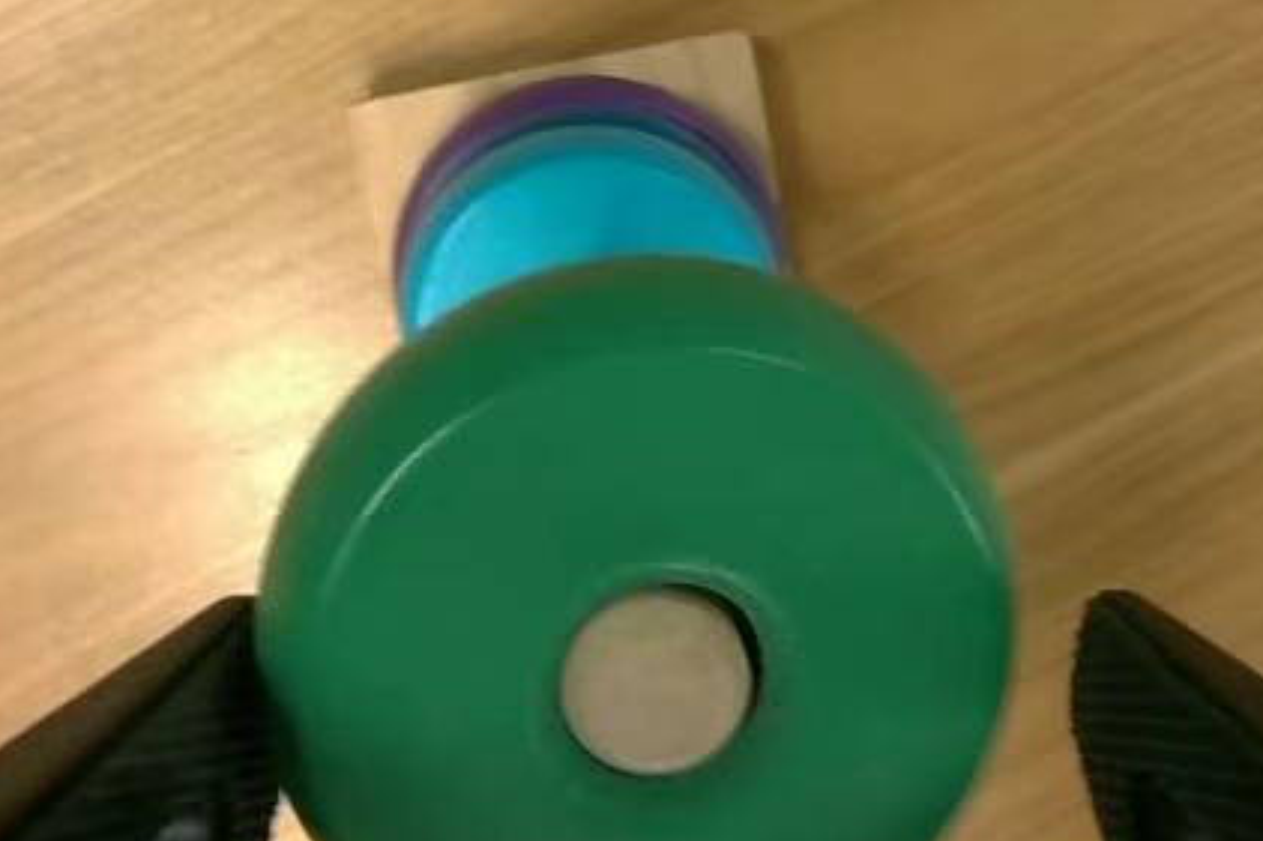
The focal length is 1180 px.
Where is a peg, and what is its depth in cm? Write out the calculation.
Location: (653, 683)
Opposite edges: (561, 680), (752, 680)
Size in pixels = 752 - 561 = 191 px
True size ~ 1.4 cm
Distance from the camera = focal length * true size / size in pixels = 1180 * 1.4 / 191 = 8.6 cm
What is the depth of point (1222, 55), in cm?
27.1
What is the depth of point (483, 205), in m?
0.192
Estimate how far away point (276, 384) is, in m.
0.266
